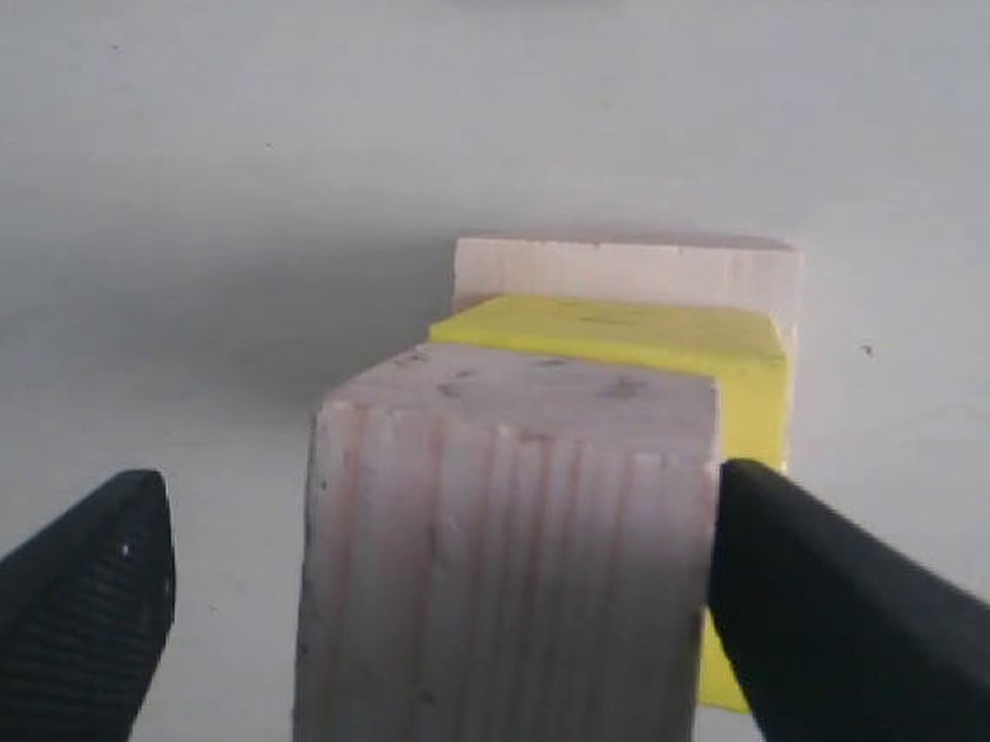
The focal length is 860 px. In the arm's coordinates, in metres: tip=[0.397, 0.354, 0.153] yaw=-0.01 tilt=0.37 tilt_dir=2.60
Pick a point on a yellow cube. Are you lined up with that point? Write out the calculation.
Yellow cube: at (728, 344)
Where the gripper would land: (439, 529)
Error right in the image ≈ 0.038 m
Error up in the image ≈ 0.020 m
Image right, in the arm's axes = (cos(yaw), sin(yaw)) = (cos(-0.01), sin(-0.01)) = (1.000, -0.010)
Image up, in the arm's axes = (-sin(yaw), cos(yaw)) = (0.010, 1.000)
Move = error right × image right + error up × image up = 0.038 × (1.000, -0.010) + 0.020 × (0.010, 1.000) = (0.038, 0.020) m
New position = tip + move = (0.397, 0.354) + (0.038, 0.020) = (0.435, 0.374) m
Length of the move = √(0.038² + 0.020²) = 0.043 m
Lined up (within 0.02 m)? 0.043 ≥ 0.02, so no
